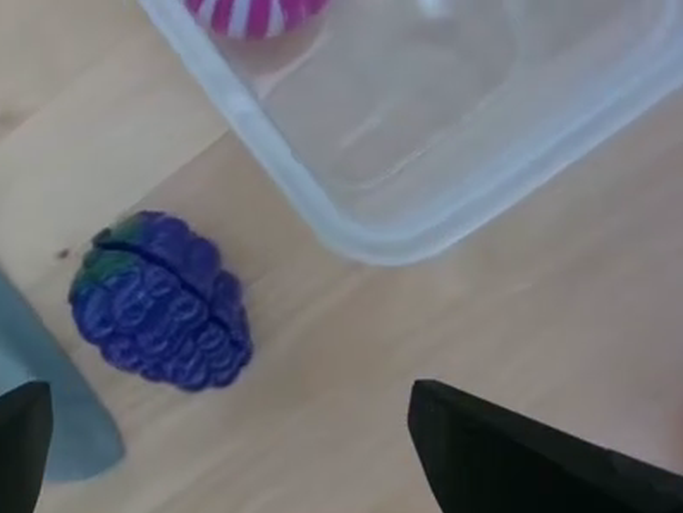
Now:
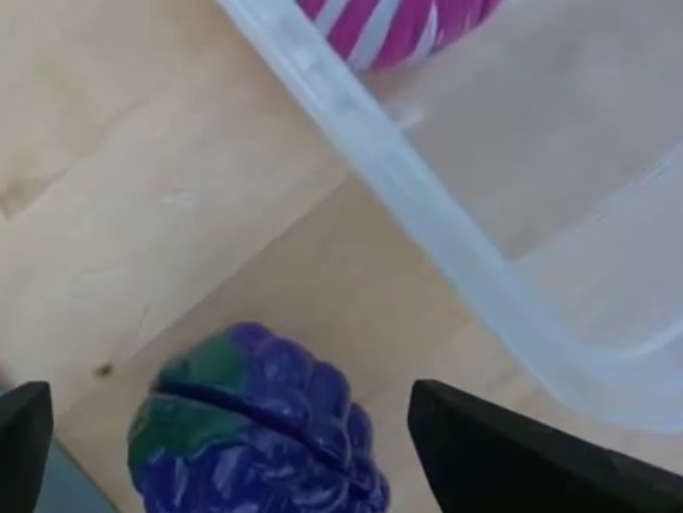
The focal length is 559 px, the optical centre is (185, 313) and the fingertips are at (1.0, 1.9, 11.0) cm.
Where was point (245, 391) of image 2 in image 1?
[141, 243]
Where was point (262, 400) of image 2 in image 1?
[151, 248]
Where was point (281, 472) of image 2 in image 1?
[161, 293]
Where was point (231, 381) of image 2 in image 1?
[133, 237]
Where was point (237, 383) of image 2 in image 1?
[137, 238]
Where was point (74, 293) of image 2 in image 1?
[43, 196]
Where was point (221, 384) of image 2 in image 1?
[127, 239]
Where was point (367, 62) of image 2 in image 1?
[241, 36]
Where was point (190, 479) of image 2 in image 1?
[105, 298]
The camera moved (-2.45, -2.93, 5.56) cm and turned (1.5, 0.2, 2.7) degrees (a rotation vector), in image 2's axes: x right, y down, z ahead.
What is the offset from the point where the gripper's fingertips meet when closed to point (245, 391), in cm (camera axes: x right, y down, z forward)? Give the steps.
Match in image 1: (141, 243)
Lens distortion: small
With the camera's turn undone = (141, 243) rotated by (-1.5, -0.2, -2.7) degrees = (136, 260)
Shift in y = 260 - 391 = -131 px
Pixels from centre = 260 - 313 = -53 px
Depth = (focal length * move down - pixels from centre * move ahead) / shift = (559 * (-2.93) - (-53) * 5.56) / (-131) = (-1637.87 - (-294.68)) / (-131) = -1343.19 / (-131) = 10.3 cm
Right of the camera = (x - centre x) * depth / focal length = (245 - 185) * 10.3 / 559 = 1.1 cm
Down from the camera = (y - centre y) * depth / focal length = (391 - 313) * 10.3 / 559 = 1.4 cm
Offset = (right, down, depth) - fingertips = (1.1, 1.4, 10.3) - (1.0, 1.9, 11.0) = (0.1, -0.5, -0.7) cm
Would the fingertips close on that exact spot? yes
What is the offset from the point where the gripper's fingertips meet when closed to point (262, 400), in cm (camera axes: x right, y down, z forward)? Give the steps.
Match in image 1: (151, 248)
Lens distortion: small
With the camera's turn undone = (151, 248) rotated by (-1.5, -0.2, -2.7) degrees = (146, 264)
Shift in y = 264 - 400 = -136 px
Pixels from centre = 264 - 313 = -49 px
Depth = (focal length * move down - pixels from centre * move ahead) / shift = (559 * (-2.93) - (-49) * 5.56) / (-136) = (-1637.87 - (-272.44)) / (-136) = -1365.43 / (-136) = 10.0 cm
Right of the camera = (x - centre x) * depth / focal length = (262 - 185) * 10.0 / 559 = 1.4 cm
Down from the camera = (y - centre y) * depth / focal length = (400 - 313) * 10.0 / 559 = 1.6 cm
Offset = (right, down, depth) - fingertips = (1.4, 1.6, 10.0) - (1.0, 1.9, 11.0) = (0.4, -0.3, -1.0) cm
Would the fingertips close on that exact spot? yes
